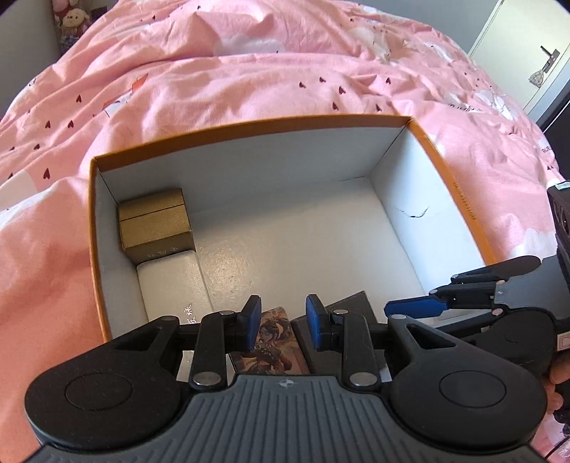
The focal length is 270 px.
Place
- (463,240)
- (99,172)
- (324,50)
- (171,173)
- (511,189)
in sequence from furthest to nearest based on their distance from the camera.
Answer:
(324,50) > (511,189) > (463,240) > (171,173) > (99,172)

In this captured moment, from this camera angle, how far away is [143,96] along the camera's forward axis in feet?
0.874

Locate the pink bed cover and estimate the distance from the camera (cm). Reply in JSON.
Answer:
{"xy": [249, 64], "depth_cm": 39.8}

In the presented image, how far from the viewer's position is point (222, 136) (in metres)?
0.185

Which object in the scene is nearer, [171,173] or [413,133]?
[171,173]

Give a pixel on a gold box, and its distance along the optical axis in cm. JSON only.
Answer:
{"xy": [154, 222], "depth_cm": 19.4}

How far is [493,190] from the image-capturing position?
0.288 m

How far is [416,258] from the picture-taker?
28.8 centimetres

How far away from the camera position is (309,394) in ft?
0.177

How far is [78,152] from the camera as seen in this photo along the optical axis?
9.51 inches

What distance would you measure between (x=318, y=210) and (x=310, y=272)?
0.075 m

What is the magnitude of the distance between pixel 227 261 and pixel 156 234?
80 mm

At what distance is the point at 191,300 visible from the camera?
203mm

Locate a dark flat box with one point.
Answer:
[351, 306]

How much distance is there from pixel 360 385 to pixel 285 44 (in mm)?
557

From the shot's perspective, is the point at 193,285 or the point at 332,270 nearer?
the point at 193,285

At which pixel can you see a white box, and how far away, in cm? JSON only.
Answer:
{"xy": [171, 285], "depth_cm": 20.5}

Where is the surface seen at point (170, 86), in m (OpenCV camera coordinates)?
(-0.149, -0.194, 0.278)

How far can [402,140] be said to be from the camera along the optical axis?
260mm

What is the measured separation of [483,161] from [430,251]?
181mm

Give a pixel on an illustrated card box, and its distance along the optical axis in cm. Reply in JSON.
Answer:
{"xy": [272, 338], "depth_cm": 21.1}

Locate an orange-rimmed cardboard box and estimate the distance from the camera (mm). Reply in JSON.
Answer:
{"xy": [249, 129], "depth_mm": 190}

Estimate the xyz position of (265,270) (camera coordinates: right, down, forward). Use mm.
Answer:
(-20, 31, 257)
